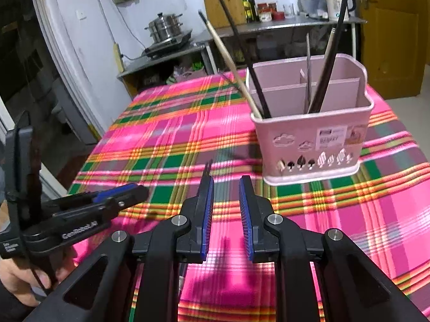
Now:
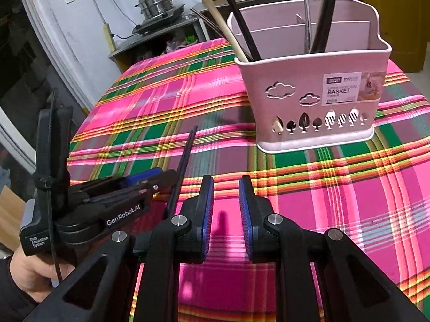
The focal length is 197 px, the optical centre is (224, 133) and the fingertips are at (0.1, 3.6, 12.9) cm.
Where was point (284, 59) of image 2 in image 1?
[288, 119]
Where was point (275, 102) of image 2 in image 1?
[279, 148]
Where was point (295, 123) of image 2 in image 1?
[294, 162]
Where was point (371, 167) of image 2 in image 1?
[354, 196]
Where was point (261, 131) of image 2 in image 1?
[267, 168]
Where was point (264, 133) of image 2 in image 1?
[270, 169]
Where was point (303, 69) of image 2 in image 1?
[302, 125]
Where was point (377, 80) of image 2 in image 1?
[360, 130]
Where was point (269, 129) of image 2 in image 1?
[274, 167]
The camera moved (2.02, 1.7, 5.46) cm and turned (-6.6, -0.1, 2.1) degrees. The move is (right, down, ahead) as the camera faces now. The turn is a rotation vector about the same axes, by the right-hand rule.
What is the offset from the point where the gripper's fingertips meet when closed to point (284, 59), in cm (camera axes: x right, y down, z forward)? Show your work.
Match in image 1: (288, 119)
Lens distortion: too large to triangulate
Estimated depth: about 13.9 cm
Right of the camera: about 4.6 cm
Down from the camera: about -5.7 cm
Offset = (right, down, depth) - fingertips = (4.6, -5.7, 13.9) - (0.1, 3.6, 12.9) = (4.5, -9.3, 1.0) cm
Between the fingers? no
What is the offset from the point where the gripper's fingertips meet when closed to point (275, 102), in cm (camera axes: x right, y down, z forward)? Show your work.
Match in image 1: (279, 148)
Lens distortion: too large to triangulate
Estimated depth: about 17.2 cm
Right of the camera: about 4.6 cm
Down from the camera: about -2.8 cm
Offset = (right, down, depth) - fingertips = (4.6, -2.8, 17.2) - (0.1, 3.6, 12.9) = (4.5, -6.4, 4.3) cm
Between the fingers? no
